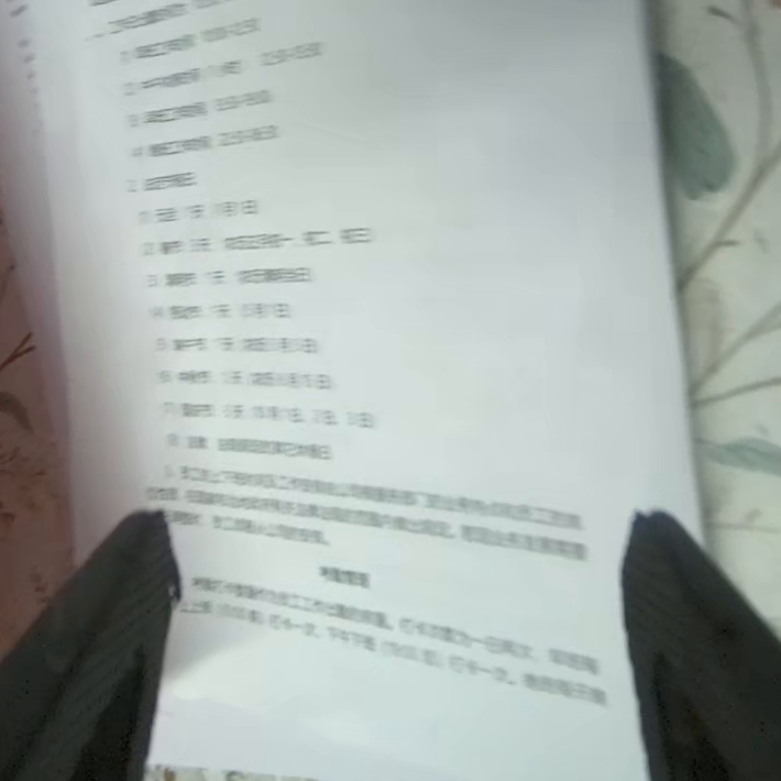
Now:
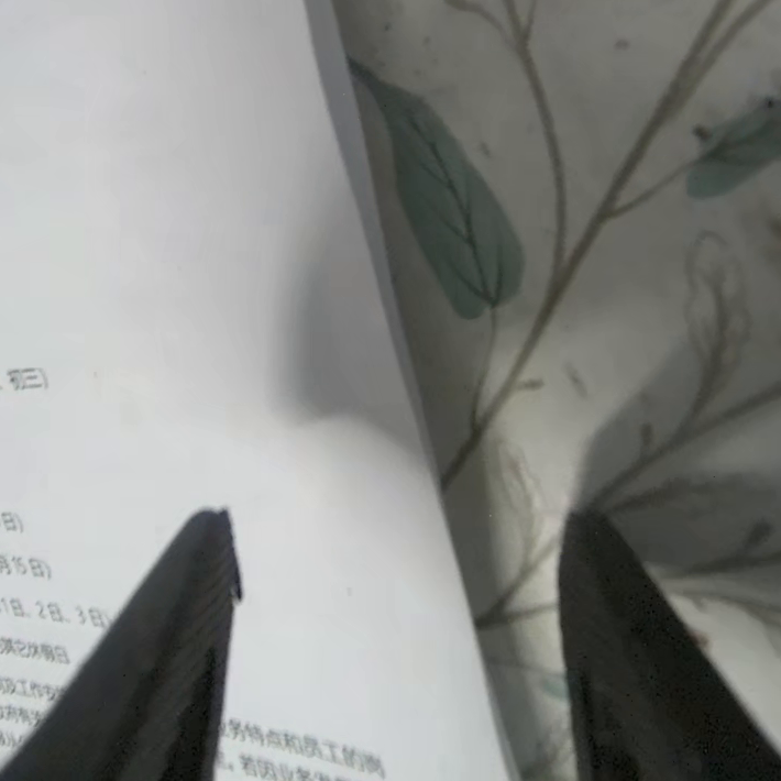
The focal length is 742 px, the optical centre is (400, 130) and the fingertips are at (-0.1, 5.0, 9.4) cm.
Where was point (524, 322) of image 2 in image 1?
[731, 203]
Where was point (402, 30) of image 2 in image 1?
[676, 24]
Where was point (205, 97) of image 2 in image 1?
[542, 55]
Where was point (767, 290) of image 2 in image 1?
out of view
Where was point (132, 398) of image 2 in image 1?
[438, 251]
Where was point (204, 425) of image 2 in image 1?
[491, 271]
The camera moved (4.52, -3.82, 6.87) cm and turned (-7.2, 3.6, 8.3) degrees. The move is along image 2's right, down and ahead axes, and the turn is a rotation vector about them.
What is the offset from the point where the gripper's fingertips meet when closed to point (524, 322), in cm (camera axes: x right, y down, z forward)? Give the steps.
In image 1: (731, 203)
Lens distortion: small
Corrected for the turn = (731, 203) rotated by (7.2, -3.6, -8.3) degrees = (677, 65)
Disparity in y = 65 - 322 = -257 px
Pixels from centre = 65 - 130 = -65 px
Depth = (focal length * move down - pixels from centre * move ahead) / disparity = (742 * (-3.82) - (-65) * 6.87) / (-257) = (-2834.44 - (-446.55)) / (-257) = -2387.89 / (-257) = 9.3 cm
Right of the camera: about 1.5 cm
Down from the camera: about 2.2 cm
Offset = (right, down, depth) - fingertips = (1.5, 2.2, 9.3) - (-0.1, 5.0, 9.4) = (1.6, -2.8, -0.1) cm
Between the fingers? no
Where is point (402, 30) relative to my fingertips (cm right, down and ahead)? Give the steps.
In image 1: (676, 24)
Lens distortion: small
Corrected for the turn = (676, 24) rotated by (7.2, -3.6, -8.3) degrees = (606, -106)
Disparity in x = 606 - 402 = 204 px
Pixels from centre = 606 - 400 = 206 px
Depth = (focal length * move right - pixels from centre * move ahead) / disparity = (742 * 4.52 - 206 * 6.87) / 204 = (3353.84 - 1415.22) / 204 = 1938.62 / 204 = 9.5 cm
Right of the camera = (x - centre x) * depth / focal length = (402 - 400) * 9.5 / 742 = 0.0 cm
Down from the camera = (y - centre y) * depth / focal length = (30 - 130) * 9.5 / 742 = -1.3 cm
Offset = (right, down, depth) - fingertips = (0.0, -1.3, 9.5) - (-0.1, 5.0, 9.4) = (0.1, -6.3, 0.1) cm
Between the fingers? no
